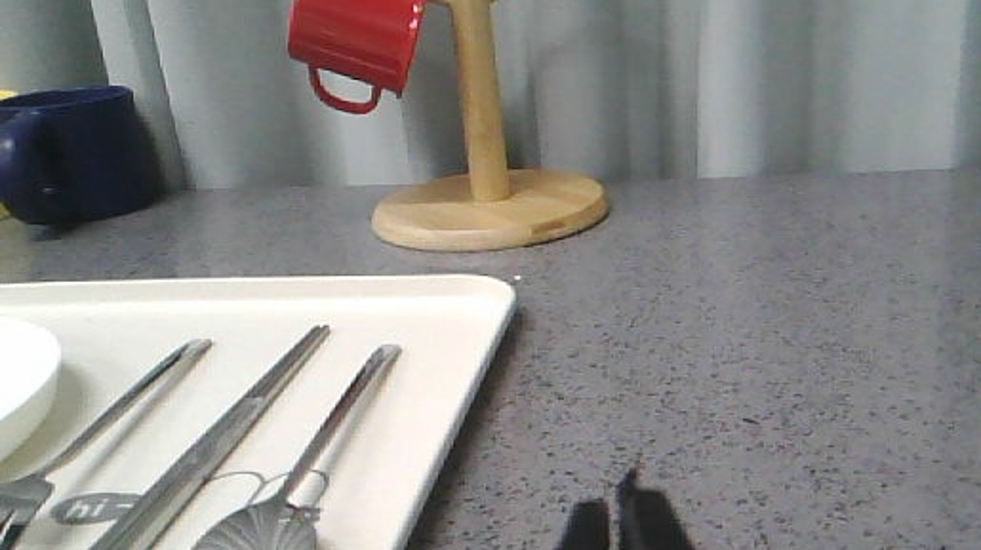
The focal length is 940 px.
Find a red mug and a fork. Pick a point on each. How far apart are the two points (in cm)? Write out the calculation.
Red mug: at (357, 8), depth ~ 50.9 cm
Fork: at (31, 488), depth ~ 29.5 cm
Offset across the image ~ 22.3 cm
Depth offset = 50.9 - 29.5 = 21.4 cm
Straight-line distance = sqrt(offset across the image**2 + depth offset**2) = sqrt(22.3**2 + 21.4**2) = 30.9 cm
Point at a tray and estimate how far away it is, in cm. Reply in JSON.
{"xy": [117, 326], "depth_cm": 45.4}
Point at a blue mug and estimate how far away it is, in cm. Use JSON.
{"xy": [79, 160], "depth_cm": 62.3}
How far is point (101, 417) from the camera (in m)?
0.35
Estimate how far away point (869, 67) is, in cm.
63.1
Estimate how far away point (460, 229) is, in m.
0.54
